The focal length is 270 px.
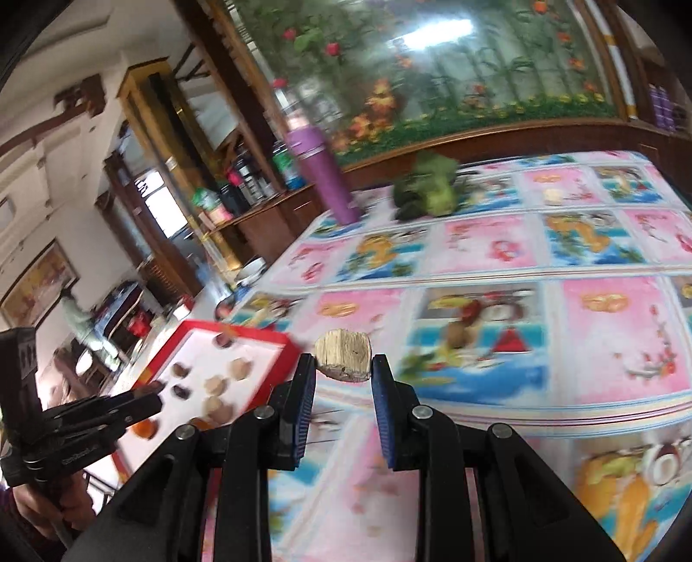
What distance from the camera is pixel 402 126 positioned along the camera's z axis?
1.115m

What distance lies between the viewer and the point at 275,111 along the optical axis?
122.1 centimetres

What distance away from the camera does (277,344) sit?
295 mm

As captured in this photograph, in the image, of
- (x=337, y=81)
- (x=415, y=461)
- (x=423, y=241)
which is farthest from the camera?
(x=337, y=81)

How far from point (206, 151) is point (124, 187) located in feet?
6.192

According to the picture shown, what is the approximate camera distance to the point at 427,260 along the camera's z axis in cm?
31.5

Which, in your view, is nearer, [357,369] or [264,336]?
[357,369]

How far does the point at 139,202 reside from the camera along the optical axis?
2672 mm

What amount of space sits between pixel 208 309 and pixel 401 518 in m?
3.016

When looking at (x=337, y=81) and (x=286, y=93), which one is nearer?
(x=337, y=81)

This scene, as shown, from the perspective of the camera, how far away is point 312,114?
1.233 meters

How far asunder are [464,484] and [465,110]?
135.9cm

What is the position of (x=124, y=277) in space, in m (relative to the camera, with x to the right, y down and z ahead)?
(-3.943, -0.262, 3.611)

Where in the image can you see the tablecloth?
(606, 337)

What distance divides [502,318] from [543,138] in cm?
114.7

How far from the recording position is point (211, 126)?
12.946 feet

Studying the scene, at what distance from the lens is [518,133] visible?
808mm

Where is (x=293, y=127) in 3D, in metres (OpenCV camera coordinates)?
(-0.280, -0.940, 1.297)
